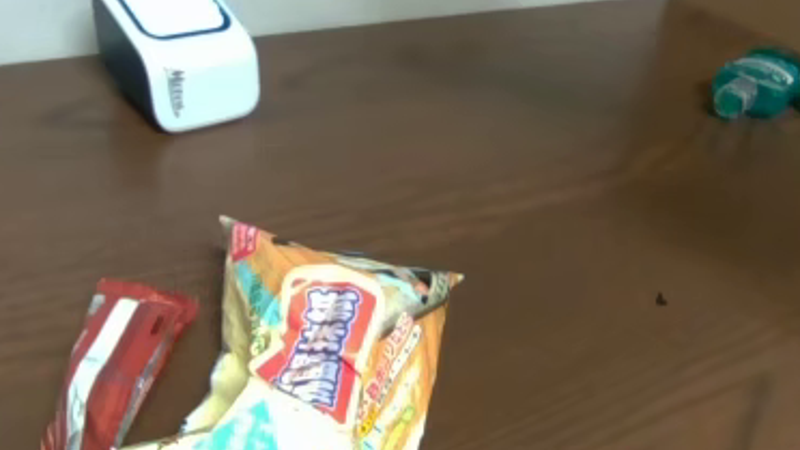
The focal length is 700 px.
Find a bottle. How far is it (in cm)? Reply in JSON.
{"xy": [755, 87], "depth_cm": 69.5}
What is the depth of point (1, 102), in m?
0.52
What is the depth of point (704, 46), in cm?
86.3
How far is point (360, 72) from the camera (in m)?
0.65
